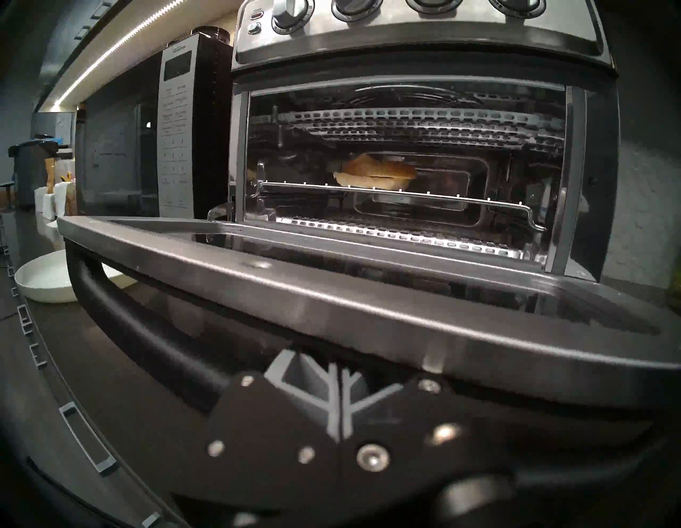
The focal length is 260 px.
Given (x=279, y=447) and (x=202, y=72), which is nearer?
(x=279, y=447)

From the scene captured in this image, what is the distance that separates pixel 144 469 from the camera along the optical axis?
0.09 meters

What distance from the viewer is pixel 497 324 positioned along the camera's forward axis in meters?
0.07

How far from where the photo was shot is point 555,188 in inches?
7.33

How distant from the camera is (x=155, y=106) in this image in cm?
32.1

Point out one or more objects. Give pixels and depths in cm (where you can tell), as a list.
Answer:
- handle (154,331)
- rack (400,193)
- bagel (376,174): 31.8 cm

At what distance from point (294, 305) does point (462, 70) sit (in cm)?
23.5

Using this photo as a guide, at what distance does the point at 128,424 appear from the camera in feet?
0.35

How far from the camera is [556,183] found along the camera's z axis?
0.19m

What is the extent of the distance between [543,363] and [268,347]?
0.307 feet

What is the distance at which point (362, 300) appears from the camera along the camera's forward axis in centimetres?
8.6

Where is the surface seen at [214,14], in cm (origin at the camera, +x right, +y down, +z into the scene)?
(-39.4, -77.8, 66.3)

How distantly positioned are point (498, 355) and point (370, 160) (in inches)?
11.75

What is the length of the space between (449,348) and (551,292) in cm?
16.4

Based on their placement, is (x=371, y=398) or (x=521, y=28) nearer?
(x=371, y=398)

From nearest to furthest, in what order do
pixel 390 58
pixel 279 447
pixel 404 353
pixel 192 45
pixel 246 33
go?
pixel 279 447, pixel 404 353, pixel 390 58, pixel 246 33, pixel 192 45

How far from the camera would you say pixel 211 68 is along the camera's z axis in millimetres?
292

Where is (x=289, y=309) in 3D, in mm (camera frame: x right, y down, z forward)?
(-18, 19, 96)
